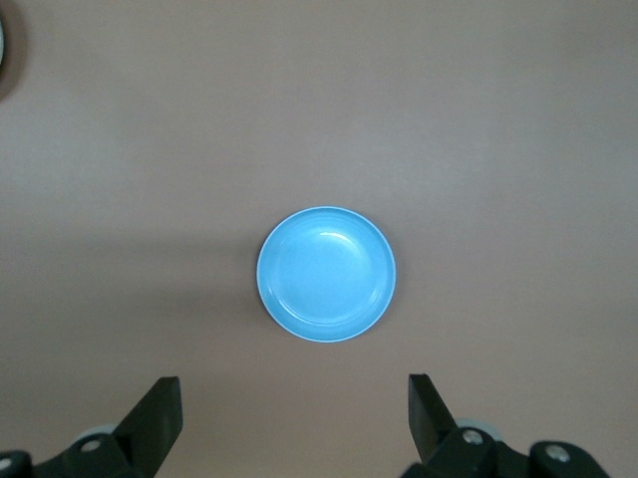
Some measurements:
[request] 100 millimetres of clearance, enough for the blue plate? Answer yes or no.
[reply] no
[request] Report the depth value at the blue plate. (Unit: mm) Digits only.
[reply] 570
